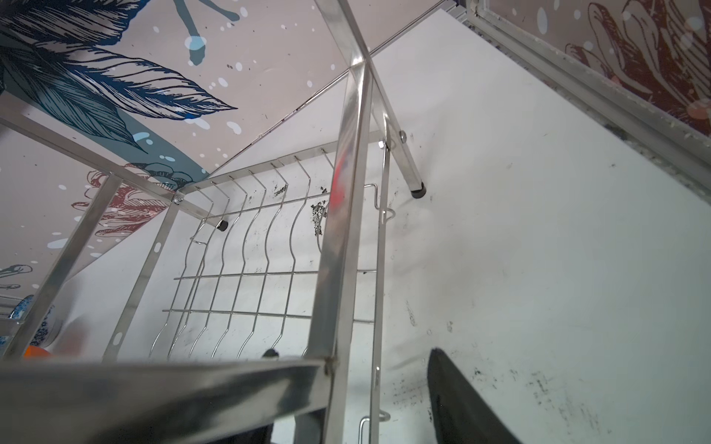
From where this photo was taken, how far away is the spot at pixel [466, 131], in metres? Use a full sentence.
Relative to the camera, the spot at pixel [466, 131] sits at a depth of 0.28 m.

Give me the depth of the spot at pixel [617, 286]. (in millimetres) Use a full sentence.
The distance from the camera to the spot at pixel [617, 286] is 174 mm.

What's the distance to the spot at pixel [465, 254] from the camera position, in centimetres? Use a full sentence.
The depth of the spot at pixel [465, 254] is 23 cm.

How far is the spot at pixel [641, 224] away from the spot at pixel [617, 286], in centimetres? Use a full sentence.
A string stretched from the spot at pixel [641, 224] to the spot at pixel [617, 286] would measure 5 cm.

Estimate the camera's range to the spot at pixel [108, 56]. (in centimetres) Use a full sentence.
The range from the camera to the spot at pixel [108, 56] is 36 cm.

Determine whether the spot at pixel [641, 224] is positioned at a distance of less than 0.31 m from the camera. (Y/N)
Y.

